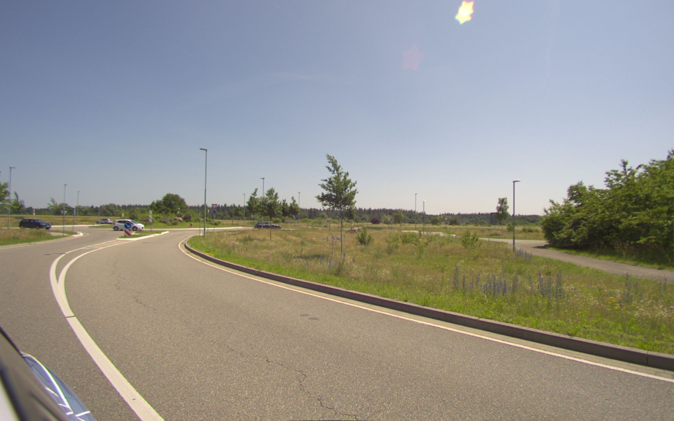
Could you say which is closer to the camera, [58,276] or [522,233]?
[58,276]

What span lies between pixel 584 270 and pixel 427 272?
745 centimetres

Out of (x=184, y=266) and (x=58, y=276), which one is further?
(x=184, y=266)

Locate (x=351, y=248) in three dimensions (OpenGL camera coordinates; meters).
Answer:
(1.39, -2.69, -24.95)

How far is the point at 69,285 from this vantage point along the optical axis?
27.0ft

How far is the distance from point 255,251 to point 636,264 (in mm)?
21330

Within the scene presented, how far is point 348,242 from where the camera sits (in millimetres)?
30496

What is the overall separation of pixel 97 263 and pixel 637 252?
1164 inches

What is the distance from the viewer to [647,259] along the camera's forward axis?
20553mm

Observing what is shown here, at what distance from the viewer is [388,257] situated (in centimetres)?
1955

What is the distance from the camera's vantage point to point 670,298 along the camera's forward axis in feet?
28.5

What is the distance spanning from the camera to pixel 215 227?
65.3 meters

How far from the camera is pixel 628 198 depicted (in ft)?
80.3

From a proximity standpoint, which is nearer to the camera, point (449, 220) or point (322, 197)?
point (322, 197)

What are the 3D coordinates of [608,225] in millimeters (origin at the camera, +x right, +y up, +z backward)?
(20883, -1217, -26467)

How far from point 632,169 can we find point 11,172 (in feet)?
217

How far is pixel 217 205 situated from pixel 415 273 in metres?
39.7

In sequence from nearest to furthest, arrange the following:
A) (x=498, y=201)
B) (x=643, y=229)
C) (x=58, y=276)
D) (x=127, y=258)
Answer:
(x=58, y=276) → (x=127, y=258) → (x=643, y=229) → (x=498, y=201)

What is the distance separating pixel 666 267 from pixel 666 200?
193 inches

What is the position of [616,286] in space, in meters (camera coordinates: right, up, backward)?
(8.84, -2.32, -10.85)

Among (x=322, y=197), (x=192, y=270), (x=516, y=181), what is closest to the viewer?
(x=192, y=270)

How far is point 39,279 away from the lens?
916cm

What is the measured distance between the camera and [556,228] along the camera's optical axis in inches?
1293
